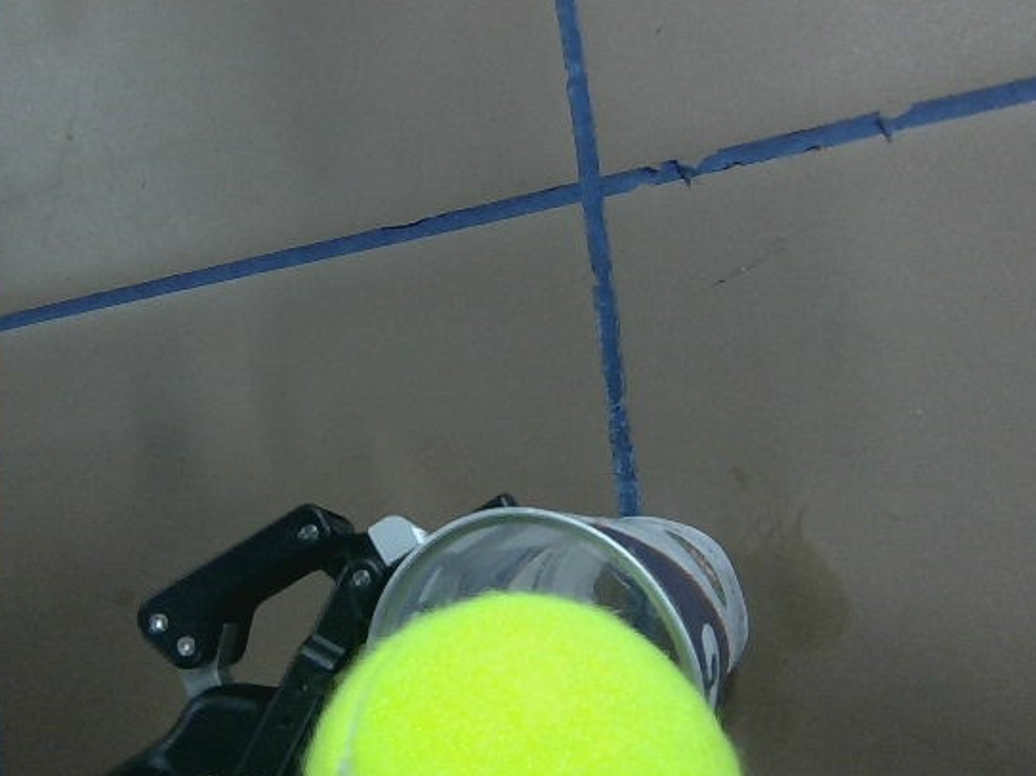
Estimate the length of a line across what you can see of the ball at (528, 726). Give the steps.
Actual size ≈ 6.4 cm
Edge pixels: (317, 726), (720, 726)
Size in the image = 720 − 317 = 403 px
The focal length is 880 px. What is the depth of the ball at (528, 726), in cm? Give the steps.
Depth = focal length × actual size ÷ size in the image = 880 × 6.4 ÷ 403 = 14.0 cm
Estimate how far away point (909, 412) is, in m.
0.360
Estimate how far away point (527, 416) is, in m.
0.422
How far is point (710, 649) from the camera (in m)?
0.239
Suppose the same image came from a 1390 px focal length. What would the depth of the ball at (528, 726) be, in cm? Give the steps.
Depth = focal length × actual size ÷ size in the image = 1390 × 6.4 ÷ 403 = 22.1 cm
